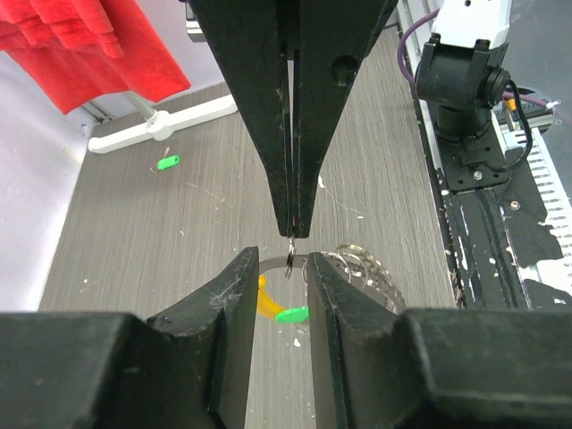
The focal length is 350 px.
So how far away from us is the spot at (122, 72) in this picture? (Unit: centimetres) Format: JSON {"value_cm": 50.9}
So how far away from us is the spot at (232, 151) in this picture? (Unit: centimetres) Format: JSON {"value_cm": 62.2}
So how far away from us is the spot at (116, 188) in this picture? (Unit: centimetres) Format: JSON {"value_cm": 70.0}
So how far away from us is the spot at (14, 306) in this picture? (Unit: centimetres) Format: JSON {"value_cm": 62.5}
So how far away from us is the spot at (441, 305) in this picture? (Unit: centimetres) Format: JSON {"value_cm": 39.7}
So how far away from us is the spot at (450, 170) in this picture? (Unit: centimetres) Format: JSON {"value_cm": 44.9}
